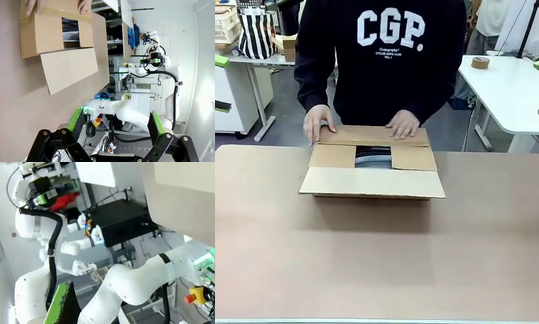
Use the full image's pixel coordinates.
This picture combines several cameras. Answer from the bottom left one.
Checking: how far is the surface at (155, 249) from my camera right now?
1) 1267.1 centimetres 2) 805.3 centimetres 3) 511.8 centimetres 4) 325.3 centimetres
4)
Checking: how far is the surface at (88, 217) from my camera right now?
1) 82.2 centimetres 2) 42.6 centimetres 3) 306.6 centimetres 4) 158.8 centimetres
3)
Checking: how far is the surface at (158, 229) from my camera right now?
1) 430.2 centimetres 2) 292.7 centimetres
2)
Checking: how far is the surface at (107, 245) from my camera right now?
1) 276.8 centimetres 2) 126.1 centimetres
1)
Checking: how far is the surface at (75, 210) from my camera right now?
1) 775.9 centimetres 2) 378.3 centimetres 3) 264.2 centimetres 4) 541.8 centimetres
4)
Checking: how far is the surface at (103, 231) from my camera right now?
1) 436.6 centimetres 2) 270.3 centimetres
2)
